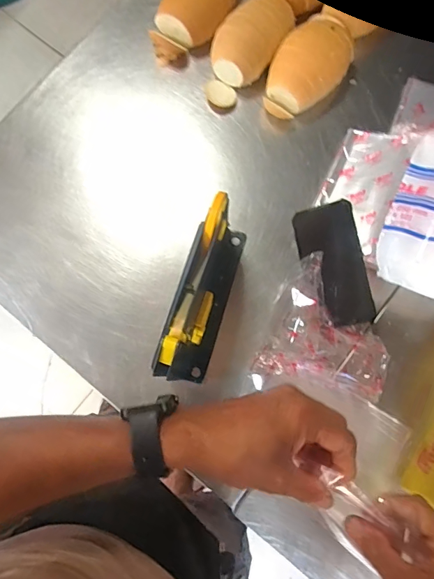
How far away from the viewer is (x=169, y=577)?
35.2 cm

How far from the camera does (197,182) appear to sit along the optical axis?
60.8 centimetres

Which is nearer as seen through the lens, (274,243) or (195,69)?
(274,243)

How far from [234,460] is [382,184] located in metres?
0.433

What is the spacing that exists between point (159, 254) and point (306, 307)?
0.724 ft

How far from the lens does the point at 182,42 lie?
630 millimetres

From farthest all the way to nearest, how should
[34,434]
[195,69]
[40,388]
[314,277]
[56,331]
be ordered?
[40,388] > [195,69] > [56,331] > [314,277] > [34,434]

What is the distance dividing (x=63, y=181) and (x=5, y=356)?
0.895 metres

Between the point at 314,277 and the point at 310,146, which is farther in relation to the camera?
the point at 310,146

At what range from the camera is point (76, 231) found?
59.0cm

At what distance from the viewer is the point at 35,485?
0.289m

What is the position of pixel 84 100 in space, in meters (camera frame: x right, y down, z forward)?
(-0.203, -0.288, 0.635)

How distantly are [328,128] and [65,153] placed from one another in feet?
1.282

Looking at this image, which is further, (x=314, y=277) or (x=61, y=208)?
(x=61, y=208)

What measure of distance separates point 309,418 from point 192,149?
448 millimetres

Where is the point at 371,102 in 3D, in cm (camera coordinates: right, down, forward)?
(23.2, -28.0, 62.4)

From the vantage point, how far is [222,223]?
48.6cm

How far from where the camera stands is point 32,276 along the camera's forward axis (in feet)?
1.894

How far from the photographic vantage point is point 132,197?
60.2cm

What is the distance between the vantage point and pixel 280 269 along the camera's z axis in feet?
1.886

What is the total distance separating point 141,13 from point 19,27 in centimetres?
115.6

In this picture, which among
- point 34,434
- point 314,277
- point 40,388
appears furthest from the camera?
point 40,388

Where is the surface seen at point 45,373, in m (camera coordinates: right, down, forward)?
(-0.531, 0.260, 1.286)
